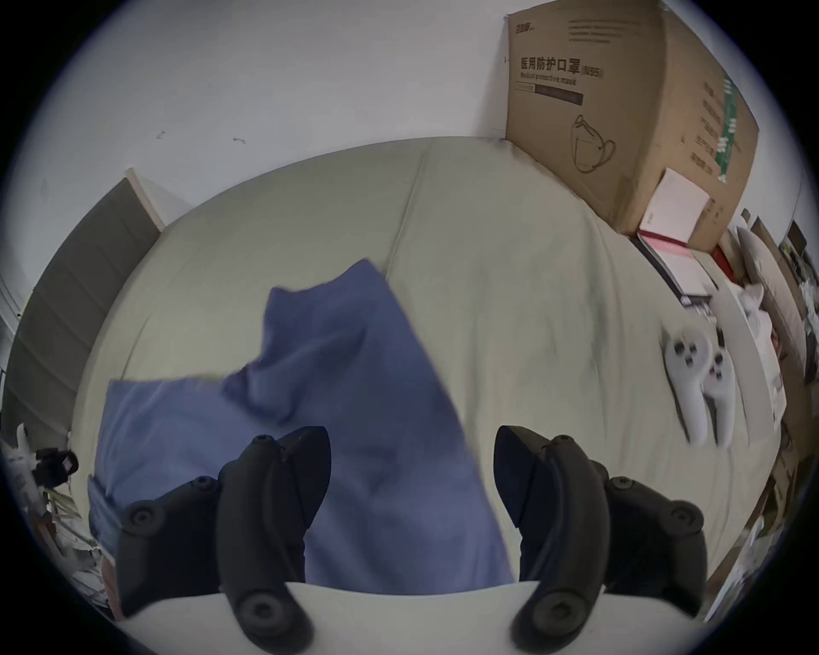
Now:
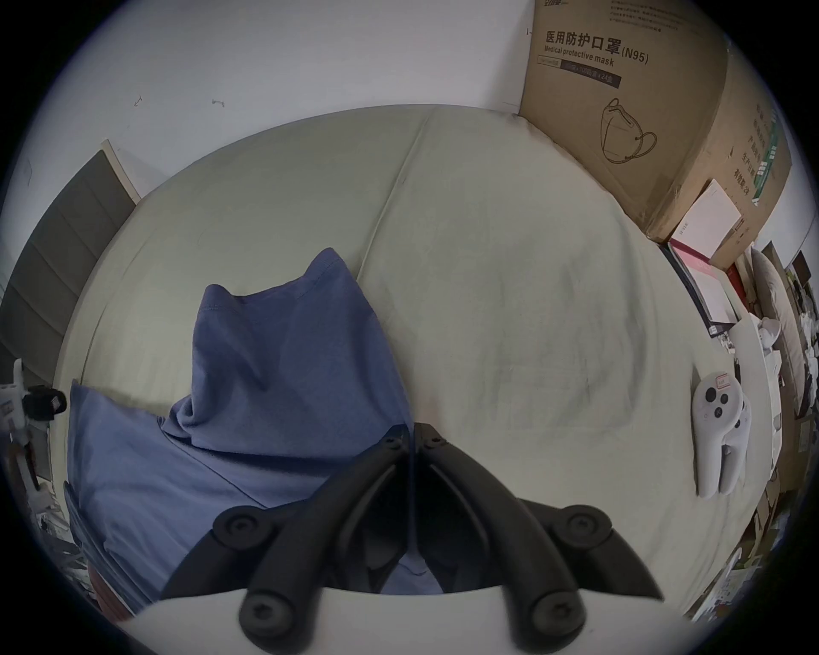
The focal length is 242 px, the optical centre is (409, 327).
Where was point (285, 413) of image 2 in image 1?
[342, 362]
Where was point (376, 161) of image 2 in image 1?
[389, 192]
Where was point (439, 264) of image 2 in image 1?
[441, 265]
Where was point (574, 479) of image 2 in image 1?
[551, 400]
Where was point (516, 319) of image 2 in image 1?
[497, 296]
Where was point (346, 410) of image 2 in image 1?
[385, 355]
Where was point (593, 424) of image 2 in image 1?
[562, 362]
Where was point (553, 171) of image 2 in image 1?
[531, 188]
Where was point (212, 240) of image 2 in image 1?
[262, 256]
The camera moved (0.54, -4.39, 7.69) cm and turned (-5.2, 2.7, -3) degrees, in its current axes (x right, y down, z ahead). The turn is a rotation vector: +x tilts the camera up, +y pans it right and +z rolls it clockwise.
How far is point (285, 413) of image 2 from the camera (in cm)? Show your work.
Same point in image 1: (342, 362)
Lens distortion: too large to triangulate
Depth ≈ 12.9 cm
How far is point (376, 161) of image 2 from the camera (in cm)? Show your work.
Same point in image 1: (389, 192)
Lens distortion: too large to triangulate
Depth ≈ 27.7 cm
